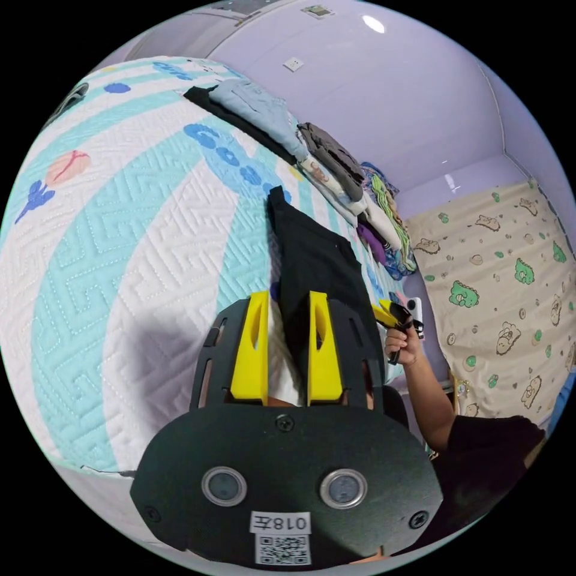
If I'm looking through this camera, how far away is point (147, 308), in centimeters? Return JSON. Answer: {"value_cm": 11.2}
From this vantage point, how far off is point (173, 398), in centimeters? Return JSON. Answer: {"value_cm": 10.3}
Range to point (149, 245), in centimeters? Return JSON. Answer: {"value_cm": 12.6}
